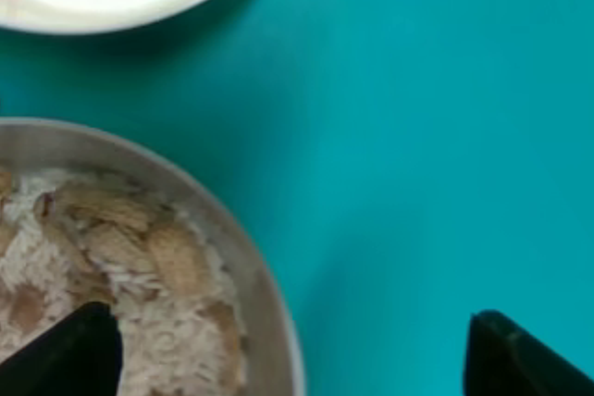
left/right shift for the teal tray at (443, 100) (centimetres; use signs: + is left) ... -4.5
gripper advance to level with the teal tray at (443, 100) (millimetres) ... 94
